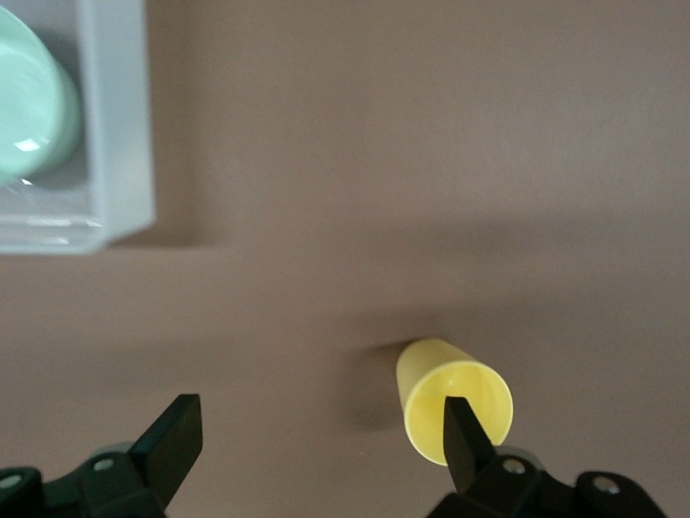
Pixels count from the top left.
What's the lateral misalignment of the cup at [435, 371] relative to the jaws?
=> Best guess: 0.066 metres to the right.
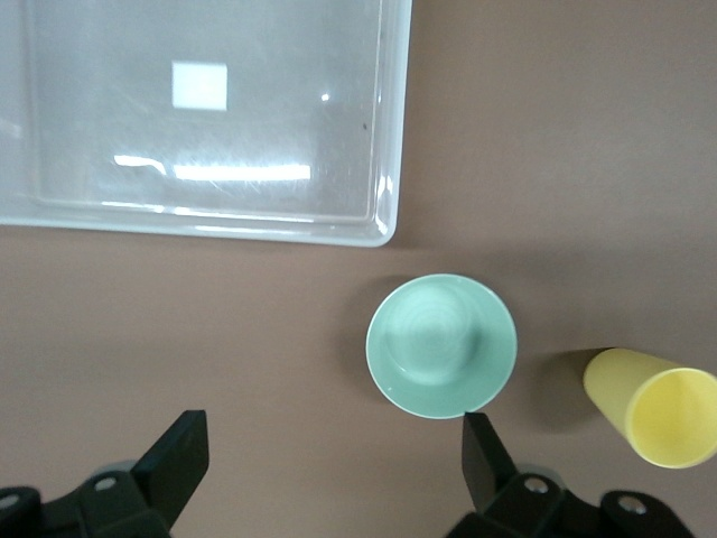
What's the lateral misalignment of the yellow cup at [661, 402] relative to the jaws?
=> Best guess: 0.260 metres to the right.
